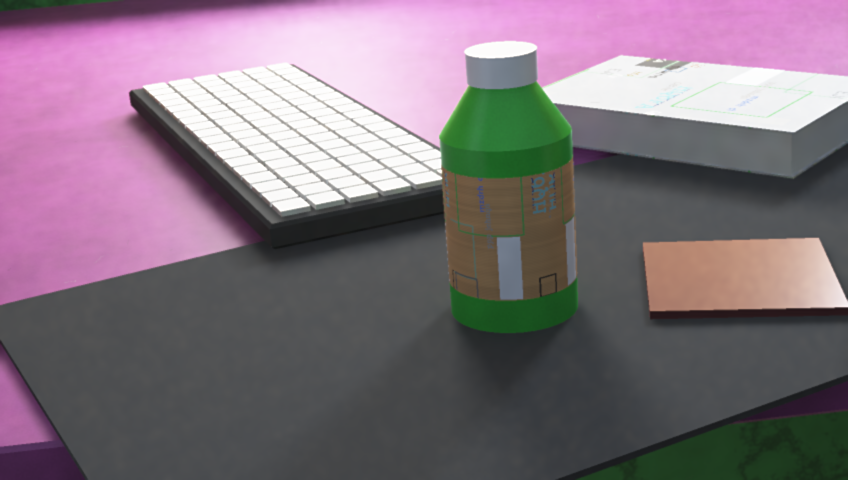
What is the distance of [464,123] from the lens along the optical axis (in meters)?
0.553

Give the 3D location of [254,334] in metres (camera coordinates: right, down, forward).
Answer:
(-0.074, 0.042, 0.589)

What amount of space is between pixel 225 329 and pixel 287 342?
35mm

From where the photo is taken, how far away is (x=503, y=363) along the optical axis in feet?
1.781

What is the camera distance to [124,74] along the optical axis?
112.4cm

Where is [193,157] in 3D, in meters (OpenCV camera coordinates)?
(-0.142, -0.051, 0.823)

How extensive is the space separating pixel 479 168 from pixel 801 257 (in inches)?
6.68

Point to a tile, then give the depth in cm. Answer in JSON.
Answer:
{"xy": [741, 279], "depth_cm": 59.7}

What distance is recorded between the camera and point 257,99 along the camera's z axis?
3.029 ft

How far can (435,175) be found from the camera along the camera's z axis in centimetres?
73.0

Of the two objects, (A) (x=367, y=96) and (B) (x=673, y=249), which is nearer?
(B) (x=673, y=249)

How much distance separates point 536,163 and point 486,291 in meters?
0.060

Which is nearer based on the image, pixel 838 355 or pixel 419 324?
pixel 838 355

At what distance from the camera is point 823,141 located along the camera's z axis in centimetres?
76.3

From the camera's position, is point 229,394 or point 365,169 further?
point 365,169

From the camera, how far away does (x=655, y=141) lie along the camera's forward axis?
784mm

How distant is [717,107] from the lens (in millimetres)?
782

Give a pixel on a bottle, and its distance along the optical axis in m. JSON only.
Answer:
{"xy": [508, 197], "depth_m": 0.549}

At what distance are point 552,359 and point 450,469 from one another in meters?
0.093
